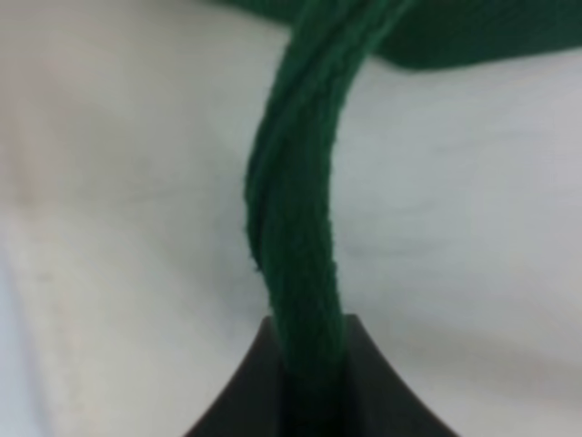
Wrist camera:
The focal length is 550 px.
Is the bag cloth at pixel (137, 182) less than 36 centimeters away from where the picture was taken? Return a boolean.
True

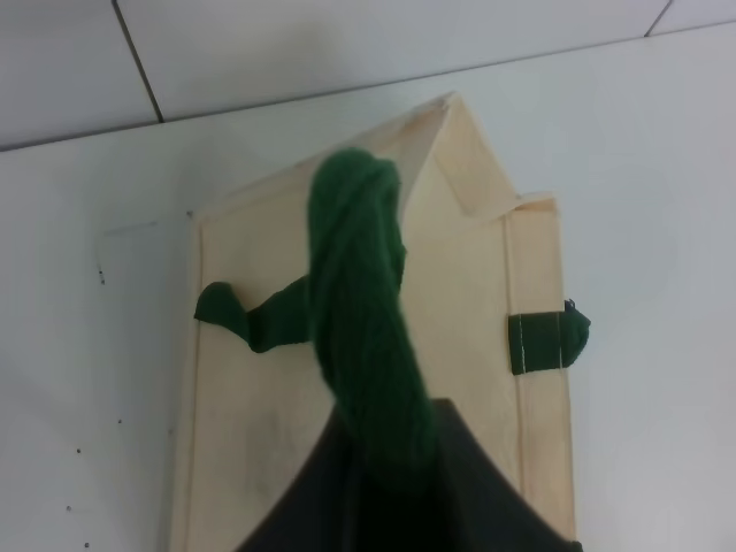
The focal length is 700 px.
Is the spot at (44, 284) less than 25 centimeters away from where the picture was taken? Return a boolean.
False

